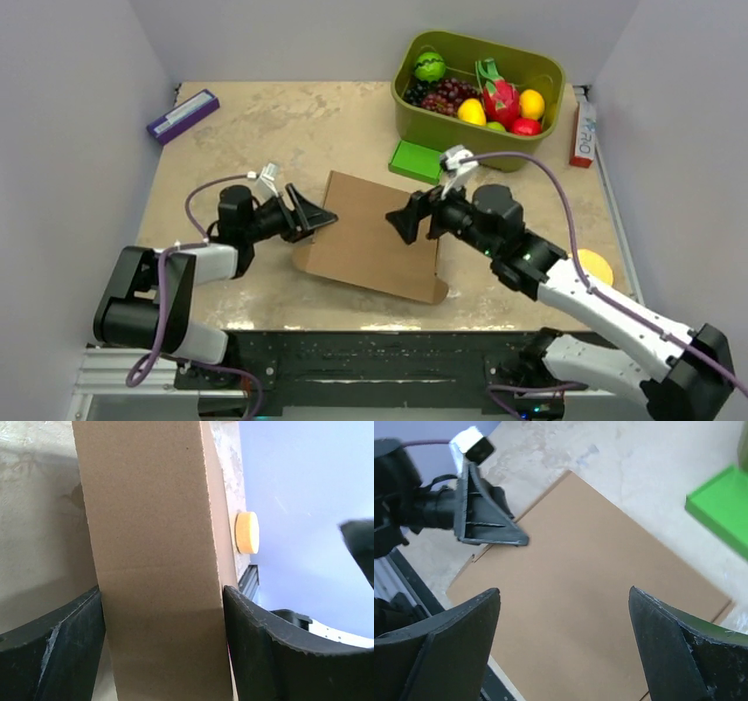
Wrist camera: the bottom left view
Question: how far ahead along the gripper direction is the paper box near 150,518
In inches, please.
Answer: 0.3

